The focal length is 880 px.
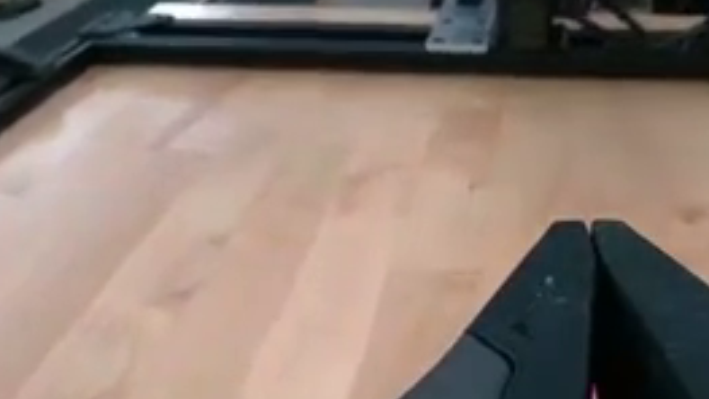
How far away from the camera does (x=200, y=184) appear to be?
56.4 centimetres

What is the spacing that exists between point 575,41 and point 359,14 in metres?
0.22

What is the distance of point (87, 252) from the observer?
50.3cm

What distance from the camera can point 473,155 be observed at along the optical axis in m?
0.57

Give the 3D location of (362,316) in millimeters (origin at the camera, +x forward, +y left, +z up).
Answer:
(426, -6, -55)

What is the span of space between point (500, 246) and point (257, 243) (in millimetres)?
132

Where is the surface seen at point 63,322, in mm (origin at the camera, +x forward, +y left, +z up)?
(446, 134, -56)

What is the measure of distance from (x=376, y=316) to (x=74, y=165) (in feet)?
0.89

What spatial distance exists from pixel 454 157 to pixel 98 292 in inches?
8.97

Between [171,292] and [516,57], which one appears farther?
[516,57]

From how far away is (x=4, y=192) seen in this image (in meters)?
0.57

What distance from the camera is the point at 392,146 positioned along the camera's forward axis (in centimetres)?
59.2

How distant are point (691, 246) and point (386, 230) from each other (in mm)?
168

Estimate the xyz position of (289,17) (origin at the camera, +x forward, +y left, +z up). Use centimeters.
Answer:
(82.1, 5.7, 17.0)

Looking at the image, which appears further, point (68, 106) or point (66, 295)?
point (68, 106)

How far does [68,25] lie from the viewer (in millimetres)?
3446

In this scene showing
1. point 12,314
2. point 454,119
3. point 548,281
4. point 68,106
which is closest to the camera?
point 548,281

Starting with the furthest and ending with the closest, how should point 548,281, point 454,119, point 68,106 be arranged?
point 68,106
point 454,119
point 548,281

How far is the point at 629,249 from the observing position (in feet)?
0.31

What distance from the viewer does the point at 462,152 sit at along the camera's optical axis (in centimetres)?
57.5

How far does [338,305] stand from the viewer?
1.435 feet
